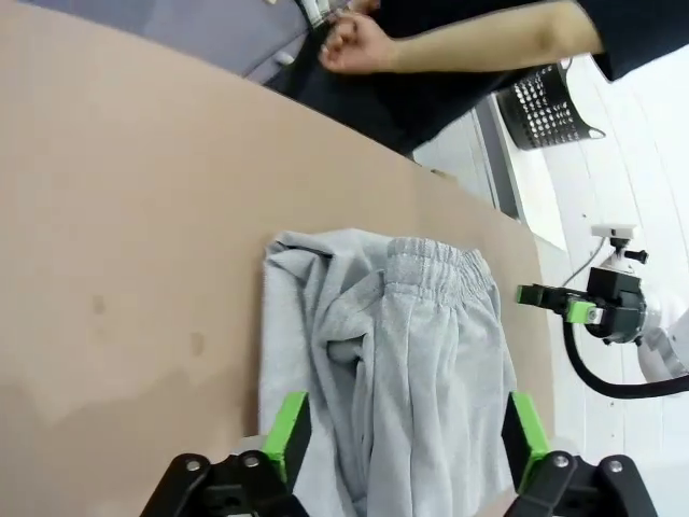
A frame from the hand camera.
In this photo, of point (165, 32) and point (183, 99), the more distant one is point (165, 32).
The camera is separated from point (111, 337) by 16.3 cm.
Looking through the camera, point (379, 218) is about 34.8 cm away.
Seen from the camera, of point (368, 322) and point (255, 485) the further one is point (368, 322).
